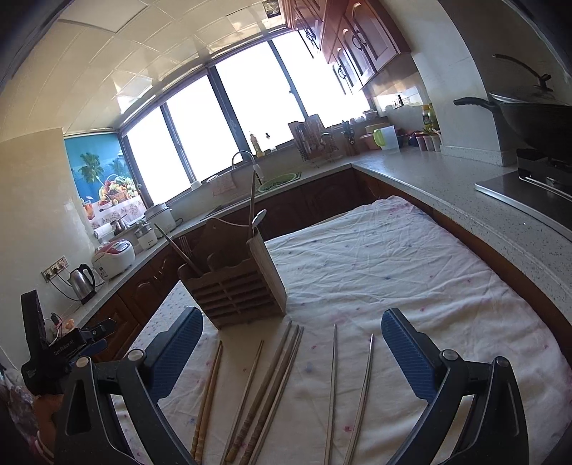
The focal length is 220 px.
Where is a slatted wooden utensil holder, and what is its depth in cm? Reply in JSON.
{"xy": [243, 288], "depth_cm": 33.8}
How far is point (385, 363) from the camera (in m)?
0.204
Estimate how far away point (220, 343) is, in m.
0.340
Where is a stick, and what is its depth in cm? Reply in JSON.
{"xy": [251, 376], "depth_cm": 25.4}
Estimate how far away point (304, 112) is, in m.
1.775
